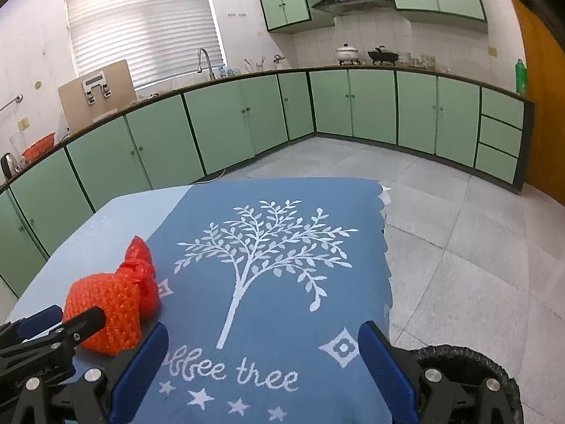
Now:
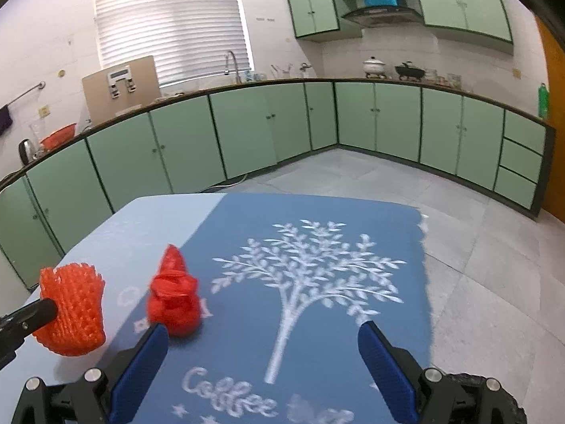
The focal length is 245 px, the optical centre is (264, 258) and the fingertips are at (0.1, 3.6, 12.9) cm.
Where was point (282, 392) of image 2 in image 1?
[231, 356]
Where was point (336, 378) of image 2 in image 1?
[283, 341]
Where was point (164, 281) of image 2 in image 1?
[127, 269]
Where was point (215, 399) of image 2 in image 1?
[172, 365]
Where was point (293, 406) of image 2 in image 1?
[242, 369]
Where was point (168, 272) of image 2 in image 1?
[131, 261]
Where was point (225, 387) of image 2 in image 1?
[181, 354]
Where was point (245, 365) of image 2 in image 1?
[200, 334]
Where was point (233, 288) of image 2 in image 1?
[192, 267]
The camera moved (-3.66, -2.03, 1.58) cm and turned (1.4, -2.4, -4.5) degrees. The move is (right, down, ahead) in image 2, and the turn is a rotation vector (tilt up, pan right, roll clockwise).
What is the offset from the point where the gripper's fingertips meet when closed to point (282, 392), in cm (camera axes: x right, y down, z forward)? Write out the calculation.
Match in image 1: (231, 356)
Lens distortion: too large to triangulate
Estimated depth ≈ 15.8 cm
Right of the camera ≈ 1.3 cm
Down from the camera ≈ 9.6 cm
From the fingertips = (right, down, depth) - fingertips = (1.3, 9.6, 15.8) - (0.1, 3.6, 12.9) = (1.2, 6.0, 2.9) cm
Between the fingers? no
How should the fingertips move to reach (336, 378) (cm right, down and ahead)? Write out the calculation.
Match in image 1: (283, 341)
Lens distortion: too large to triangulate
Estimated depth ≈ 15.9 cm
Right of the camera ≈ 5.3 cm
Down from the camera ≈ 8.8 cm
From the fingertips = (right, down, depth) - fingertips = (5.3, 8.8, 15.9) - (0.1, 3.6, 12.9) = (5.2, 5.2, 3.0) cm
Between the fingers? no
